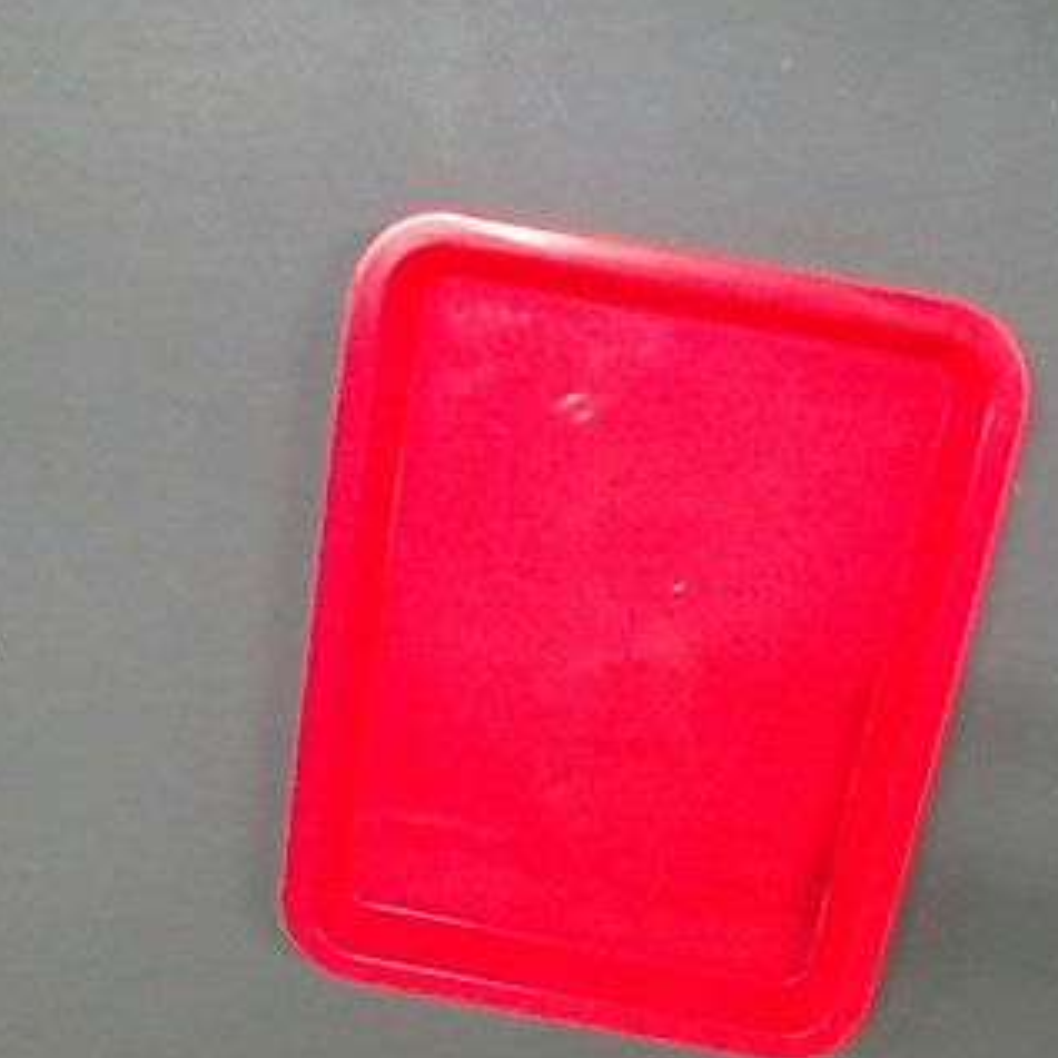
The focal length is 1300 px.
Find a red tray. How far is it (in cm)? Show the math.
Position in the image: (659, 512)
Edges: (563, 1016), (705, 258)
Span in pixels = √((705 - 563)² + (1016 - 258)²) = 771 px
True span ≈ 33.2 cm
Distance = focal length · true span / span in pixels = 1300 · 33.2 / 771 = 56.0 cm
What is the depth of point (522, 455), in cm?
54.1
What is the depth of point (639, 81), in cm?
50.1
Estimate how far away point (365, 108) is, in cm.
51.1
